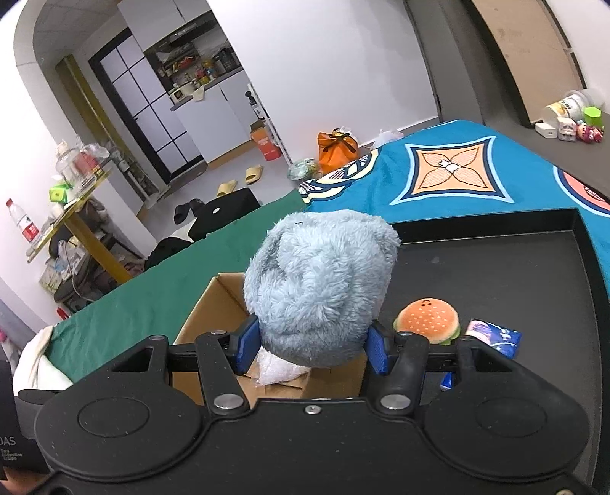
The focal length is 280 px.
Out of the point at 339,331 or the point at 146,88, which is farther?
the point at 146,88

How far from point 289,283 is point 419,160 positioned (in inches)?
17.59

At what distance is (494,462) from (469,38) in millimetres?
725

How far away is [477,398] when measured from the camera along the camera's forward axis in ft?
0.171

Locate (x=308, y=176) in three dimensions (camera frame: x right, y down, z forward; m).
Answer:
(-0.024, -0.365, 1.356)

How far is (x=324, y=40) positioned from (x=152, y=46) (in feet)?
6.324

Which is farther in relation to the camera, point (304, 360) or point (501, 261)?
point (501, 261)

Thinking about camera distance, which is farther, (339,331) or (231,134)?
(231,134)

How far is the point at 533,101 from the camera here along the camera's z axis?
1.409ft

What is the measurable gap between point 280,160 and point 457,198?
1.762 metres

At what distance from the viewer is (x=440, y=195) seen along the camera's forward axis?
0.390m

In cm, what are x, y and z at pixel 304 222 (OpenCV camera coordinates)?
(-0.4, -1.3, 12.6)

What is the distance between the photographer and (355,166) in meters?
0.548

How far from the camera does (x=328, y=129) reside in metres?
1.386

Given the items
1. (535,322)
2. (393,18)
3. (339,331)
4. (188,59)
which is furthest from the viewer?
(188,59)

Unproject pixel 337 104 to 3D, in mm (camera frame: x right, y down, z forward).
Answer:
(124, -750, 1314)

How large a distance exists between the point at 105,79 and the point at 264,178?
7.945ft

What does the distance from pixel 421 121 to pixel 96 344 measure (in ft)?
5.821

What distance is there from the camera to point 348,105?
1.326m

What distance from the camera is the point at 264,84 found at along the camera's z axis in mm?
1198

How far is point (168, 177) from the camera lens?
2.967 meters

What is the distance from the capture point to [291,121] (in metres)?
1.336

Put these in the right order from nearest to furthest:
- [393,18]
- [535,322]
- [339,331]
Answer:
[339,331] < [535,322] < [393,18]
